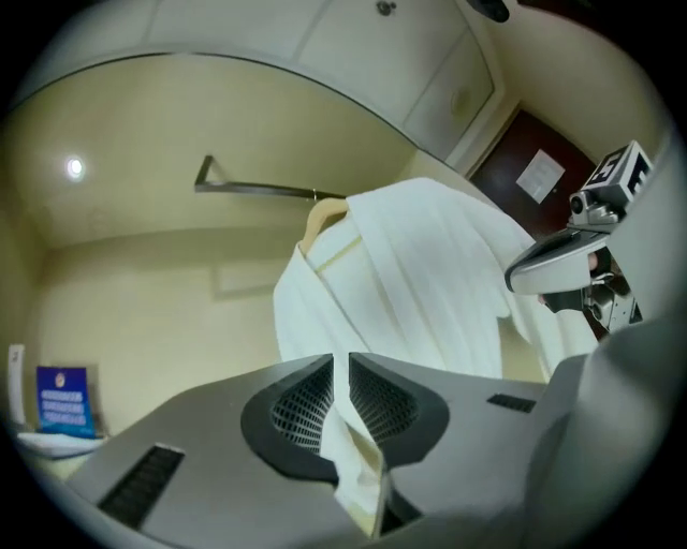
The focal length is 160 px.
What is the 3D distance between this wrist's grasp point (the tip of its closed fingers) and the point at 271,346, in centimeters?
36.5

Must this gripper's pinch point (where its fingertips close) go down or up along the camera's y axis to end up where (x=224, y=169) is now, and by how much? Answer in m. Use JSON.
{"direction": "up", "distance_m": 0.363}

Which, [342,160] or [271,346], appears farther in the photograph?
[342,160]

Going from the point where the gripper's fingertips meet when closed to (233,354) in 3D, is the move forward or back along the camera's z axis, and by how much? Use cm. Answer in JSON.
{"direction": "forward", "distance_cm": 21.7}

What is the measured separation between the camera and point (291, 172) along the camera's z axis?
1.633ft

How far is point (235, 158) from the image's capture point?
1.202 feet

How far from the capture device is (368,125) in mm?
453

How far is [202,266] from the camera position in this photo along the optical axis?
0.408 m

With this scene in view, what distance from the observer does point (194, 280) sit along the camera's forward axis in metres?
0.374

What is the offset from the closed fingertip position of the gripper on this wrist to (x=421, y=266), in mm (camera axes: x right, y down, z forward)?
(108, -62, 117)

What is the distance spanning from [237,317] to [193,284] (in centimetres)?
17.0

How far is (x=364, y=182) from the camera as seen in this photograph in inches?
26.98

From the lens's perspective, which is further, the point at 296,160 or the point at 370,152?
the point at 370,152

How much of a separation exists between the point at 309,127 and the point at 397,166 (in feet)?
1.523

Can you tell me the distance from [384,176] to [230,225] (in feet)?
2.338

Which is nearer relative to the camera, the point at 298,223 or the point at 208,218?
the point at 208,218

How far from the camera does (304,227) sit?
0.738 meters

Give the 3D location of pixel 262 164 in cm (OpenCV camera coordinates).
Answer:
(-25.5, -34.2, 42.7)

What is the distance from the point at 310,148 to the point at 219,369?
0.684 meters

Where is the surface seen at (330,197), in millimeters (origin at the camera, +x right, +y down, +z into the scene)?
(-38, -215, 443)

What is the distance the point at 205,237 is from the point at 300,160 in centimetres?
42.7

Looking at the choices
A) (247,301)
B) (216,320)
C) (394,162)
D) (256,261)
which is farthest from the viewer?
(394,162)

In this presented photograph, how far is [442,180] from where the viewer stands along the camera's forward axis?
0.557 meters

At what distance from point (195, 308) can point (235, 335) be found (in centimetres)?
13.5

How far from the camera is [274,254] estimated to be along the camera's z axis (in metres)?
0.568

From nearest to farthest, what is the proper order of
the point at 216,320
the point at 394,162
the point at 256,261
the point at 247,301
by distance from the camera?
1. the point at 216,320
2. the point at 247,301
3. the point at 256,261
4. the point at 394,162

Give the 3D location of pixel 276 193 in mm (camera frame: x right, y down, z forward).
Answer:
(-161, -190, 353)
